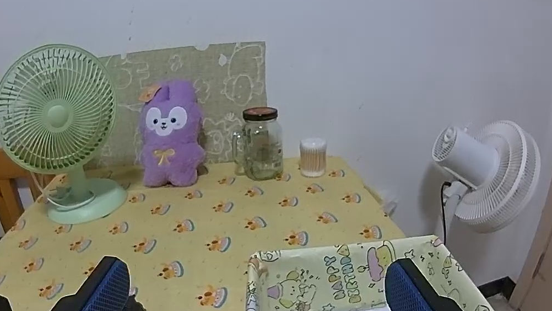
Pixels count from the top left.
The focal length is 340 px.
<question>If you stuck a marker halfway between the green fan at pixel (55, 97) and the white fan at pixel (493, 166), which side of the marker would the green fan at pixel (55, 97) be on, left or right?
[A] left
[B] right</question>
<answer>A</answer>
<question>Would the claim 'the green fan at pixel (55, 97) sits to the left of the white fan at pixel (493, 166) from the camera's view' be a mistake?
[A] no
[B] yes</question>
<answer>A</answer>
<question>Because of the purple plush bunny toy at pixel (171, 119), which side of the frame is the safe lane, left or right?
[A] left
[B] right</question>
<answer>B</answer>
